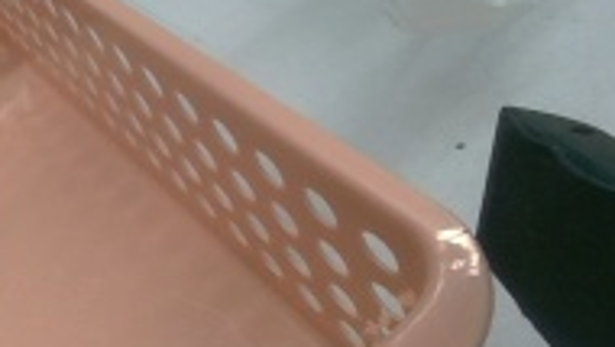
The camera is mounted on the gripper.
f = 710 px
**Question:** How far away does the spot at (x=428, y=69) sit from the point where this was shot? Reply in plain English.
**Answer:** The camera is separated from the spot at (x=428, y=69) by 249 millimetres.

**Question:** Taking 150 millimetres as the threshold, is the spot at (x=173, y=345) beyond it from the camera? True or false?
**Answer:** True.

**Question:** Could you estimate how far the spot at (x=134, y=34) is from the camera? Reply in plain English.
**Answer:** In this image, the depth of the spot at (x=134, y=34) is roughly 158 millimetres.

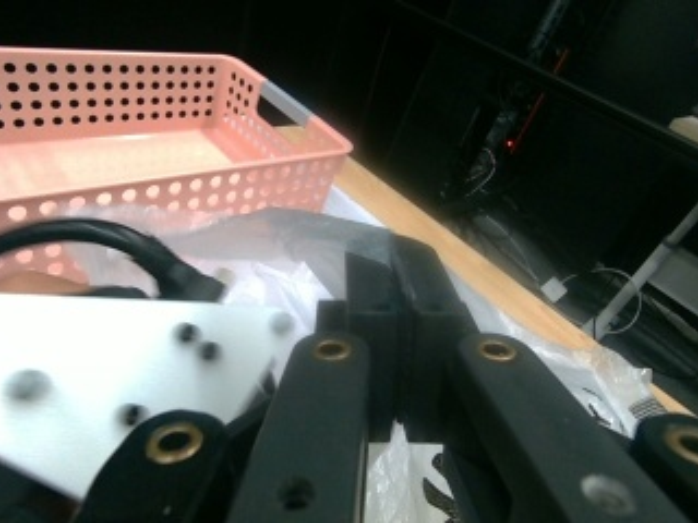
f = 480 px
**Question:** How far away does the spot at (x=286, y=73) sit from the point where this was shot? Reply in plain English.
**Answer:** The camera is separated from the spot at (x=286, y=73) by 1336 millimetres.

**Question:** Taking 820 millimetres as the threshold, is the spot at (x=16, y=64) beyond it from the camera? True or false?
**Answer:** False.

**Question:** Could you estimate how far the spot at (x=328, y=49) is from the camera? Reply in plain English.
**Answer:** In this image, the depth of the spot at (x=328, y=49) is roughly 1365 millimetres.

